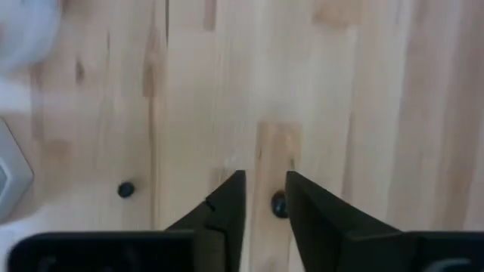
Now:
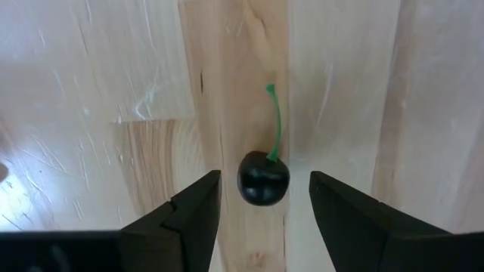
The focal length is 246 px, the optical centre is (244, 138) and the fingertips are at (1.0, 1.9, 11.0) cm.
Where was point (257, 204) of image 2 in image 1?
[280, 217]
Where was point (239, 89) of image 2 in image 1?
[277, 160]
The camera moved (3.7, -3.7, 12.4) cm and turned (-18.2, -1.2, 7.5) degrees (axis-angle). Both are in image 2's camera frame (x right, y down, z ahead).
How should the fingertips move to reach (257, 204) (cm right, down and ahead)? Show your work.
Match in image 1: (280, 217)
Lens distortion: small
Without the rotation = (280, 217) rotated by (18.2, 1.2, -7.5) degrees = (288, 131)
Parallax in y = 131 − 204 = -73 px
Pixels from centre = 131 − 138 = -7 px
Depth = (focal length × move down − pixels from centre × move ahead) / parallax = (246 × (-3.7) − (-7) × 12.4) / (-73) = (-910.2 − (-86.8)) / (-73) = -823.4 / (-73) = 11.3 cm
Right of the camera = (x − centre x) × depth / focal length = (257 − 244) × 11.3 / 246 = 0.6 cm
Down from the camera = (y − centre y) × depth / focal length = (204 − 138) × 11.3 / 246 = 3.0 cm
From the fingertips = (right, down, depth) − fingertips = (0.6, 3.0, 11.3) − (1.0, 1.9, 11.0) = (-0.4, 1.1, 0.3) cm
Would closing now pinch that exact spot? maybe
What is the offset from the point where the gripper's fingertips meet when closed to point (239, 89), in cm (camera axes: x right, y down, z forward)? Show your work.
Match in image 1: (277, 160)
Lens distortion: small
Without the rotation = (277, 160) rotated by (18.2, 1.2, -7.5) degrees = (281, 76)
Parallax in x = 281 − 239 = 42 px
Pixels from centre = 281 − 244 = 37 px
Depth = (focal length × move right − pixels from centre × move ahead) / parallax = (246 × 3.7 − 37 × 12.4) / 42 = (910.2 − 458.8) / 42 = 451.4 / 42 = 10.7 cm
Right of the camera = (x − centre x) × depth / focal length = (239 − 244) × 10.7 / 246 = -0.2 cm
Down from the camera = (y − centre y) × depth / focal length = (89 − 138) × 10.7 / 246 = -2.1 cm
From the fingertips = (right, down, depth) − fingertips = (-0.2, -2.1, 10.7) − (1.0, 1.9, 11.0) = (-1.2, -4.0, -0.3) cm
Would closing now pinch that exact spot? no
